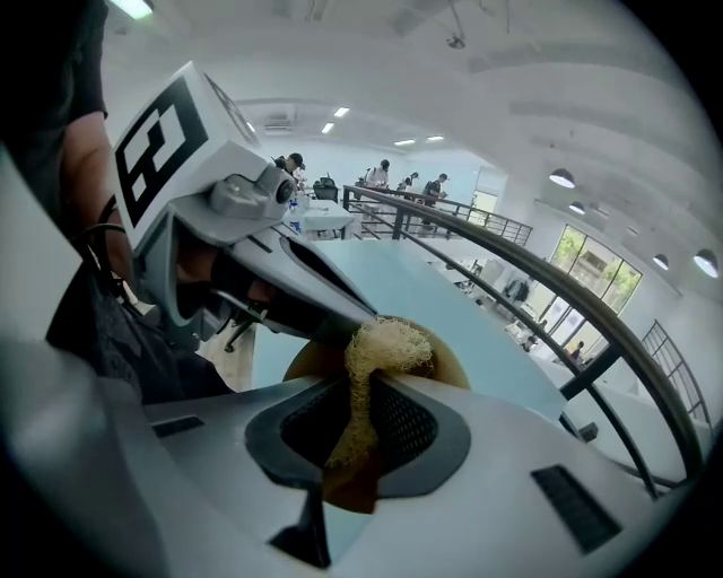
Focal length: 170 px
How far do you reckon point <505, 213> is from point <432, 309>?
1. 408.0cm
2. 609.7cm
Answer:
2
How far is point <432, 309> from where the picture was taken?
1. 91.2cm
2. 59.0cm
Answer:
2
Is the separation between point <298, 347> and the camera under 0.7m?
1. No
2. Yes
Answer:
2
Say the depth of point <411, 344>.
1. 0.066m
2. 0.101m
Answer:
2
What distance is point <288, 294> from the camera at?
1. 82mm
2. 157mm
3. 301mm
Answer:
1
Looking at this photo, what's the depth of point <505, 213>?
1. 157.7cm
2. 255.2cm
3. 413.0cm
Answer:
3
